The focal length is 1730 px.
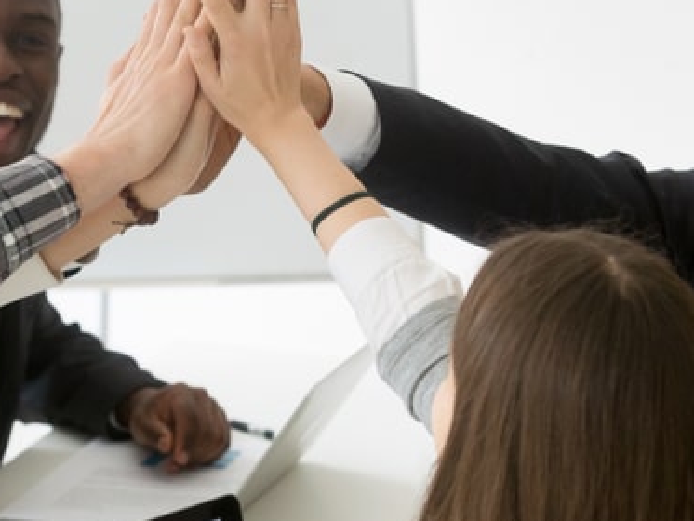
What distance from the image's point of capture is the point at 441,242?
144 inches

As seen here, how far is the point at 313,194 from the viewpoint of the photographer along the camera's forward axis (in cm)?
152

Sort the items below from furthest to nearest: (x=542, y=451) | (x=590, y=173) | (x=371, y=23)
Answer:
(x=371, y=23)
(x=590, y=173)
(x=542, y=451)

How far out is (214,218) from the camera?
333cm

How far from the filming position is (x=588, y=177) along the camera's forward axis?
1803 mm

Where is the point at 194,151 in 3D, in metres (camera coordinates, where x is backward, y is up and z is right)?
(-1.63, 0.10, -0.14)

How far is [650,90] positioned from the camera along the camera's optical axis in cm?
353

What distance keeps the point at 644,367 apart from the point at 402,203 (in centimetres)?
74

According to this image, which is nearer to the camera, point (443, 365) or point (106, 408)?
point (443, 365)

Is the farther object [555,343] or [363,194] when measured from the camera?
[363,194]

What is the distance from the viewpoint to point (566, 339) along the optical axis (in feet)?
3.61

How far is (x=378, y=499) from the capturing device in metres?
2.20

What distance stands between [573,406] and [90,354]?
139 cm

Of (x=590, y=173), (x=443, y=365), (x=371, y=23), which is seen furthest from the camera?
(x=371, y=23)

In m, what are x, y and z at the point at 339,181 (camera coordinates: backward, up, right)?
(-1.52, 0.07, -0.01)

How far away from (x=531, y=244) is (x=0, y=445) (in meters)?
1.23

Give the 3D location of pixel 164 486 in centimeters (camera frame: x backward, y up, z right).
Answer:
(-217, -28, -23)

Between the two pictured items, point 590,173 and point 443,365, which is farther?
point 590,173

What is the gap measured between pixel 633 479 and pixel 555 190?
73cm

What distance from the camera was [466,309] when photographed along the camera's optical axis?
3.82ft

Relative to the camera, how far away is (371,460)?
236 cm

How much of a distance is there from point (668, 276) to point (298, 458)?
4.04ft

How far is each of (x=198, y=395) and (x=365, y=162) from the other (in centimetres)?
63
